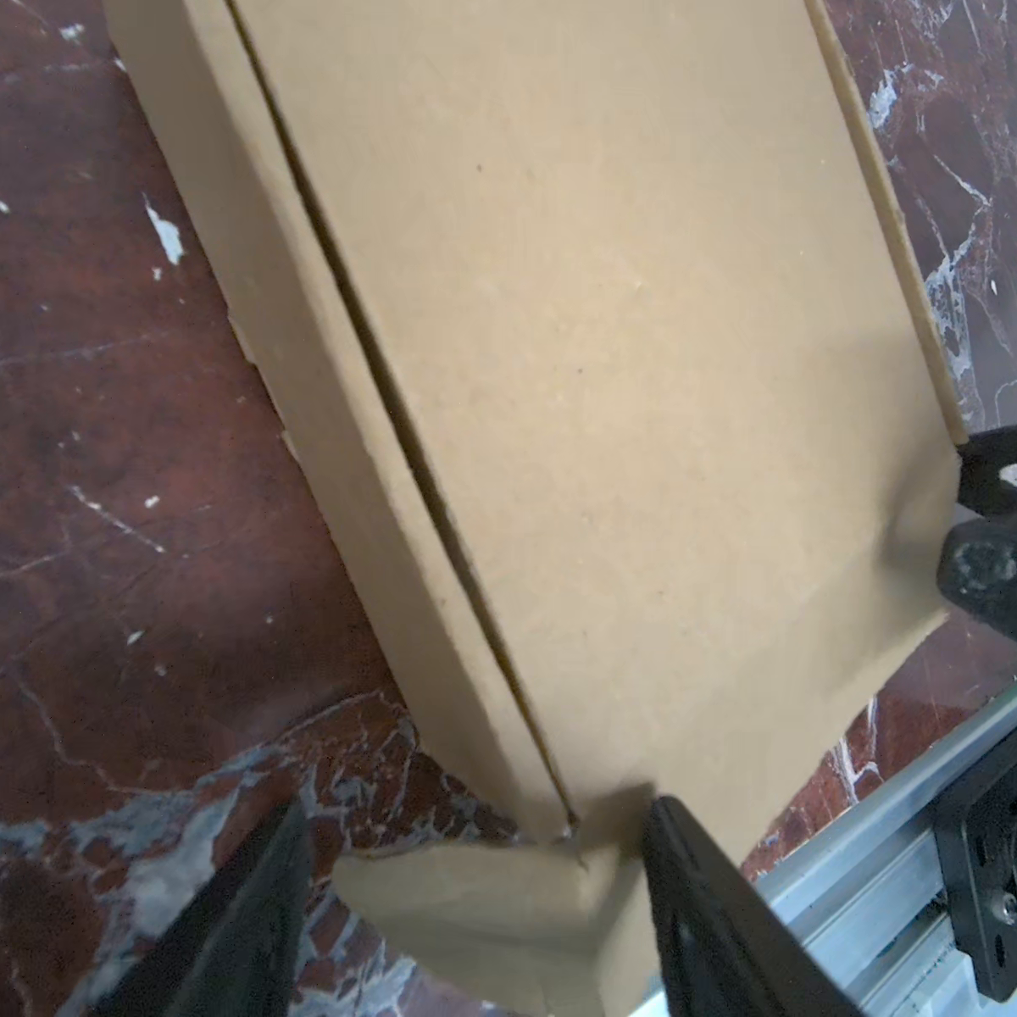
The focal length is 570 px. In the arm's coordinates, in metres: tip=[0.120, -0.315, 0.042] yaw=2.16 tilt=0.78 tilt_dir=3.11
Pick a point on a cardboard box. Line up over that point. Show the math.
Cardboard box: at (550, 224)
Going straight down, the gripper lands at: (399, 773)
Gap right in the image ≈ 0.007 m
Gap up in the image ≈ 0.095 m
Image right, in the arm's axes = (cos(yaw), sin(yaw)) = (cos(2.16), sin(2.16)) = (-0.556, 0.831)
Image up, in the arm's axes = (-sin(yaw), cos(yaw)) = (-0.831, -0.556)
Move = gap right * image right + gap up * image up = 0.007 * (-0.556, 0.831) + 0.095 * (-0.831, -0.556) = (-0.083, -0.047) m
New position = tip + move = (0.120, -0.315) + (-0.083, -0.047) = (0.037, -0.362) m
Length of the move = sqrt((-0.083)^2 + (-0.047)^2) = 0.095 m
Lined up before moving (within 0.02 m)? 0.095 >= 0.02, so no
